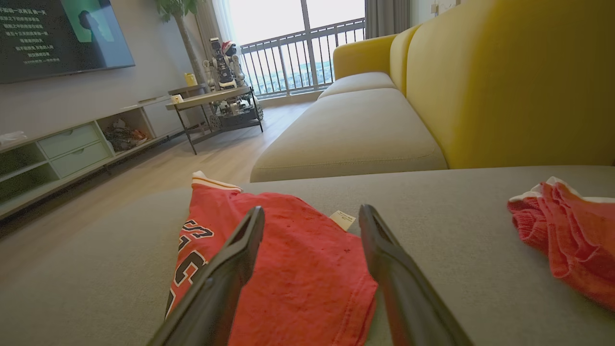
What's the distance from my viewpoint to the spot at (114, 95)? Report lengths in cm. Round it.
232
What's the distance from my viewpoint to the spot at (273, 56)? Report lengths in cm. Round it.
374
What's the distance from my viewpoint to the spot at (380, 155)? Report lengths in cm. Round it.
62
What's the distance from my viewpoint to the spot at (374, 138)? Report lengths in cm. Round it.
68
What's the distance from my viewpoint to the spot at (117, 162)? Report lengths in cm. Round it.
246
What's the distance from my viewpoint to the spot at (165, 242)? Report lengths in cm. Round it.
36
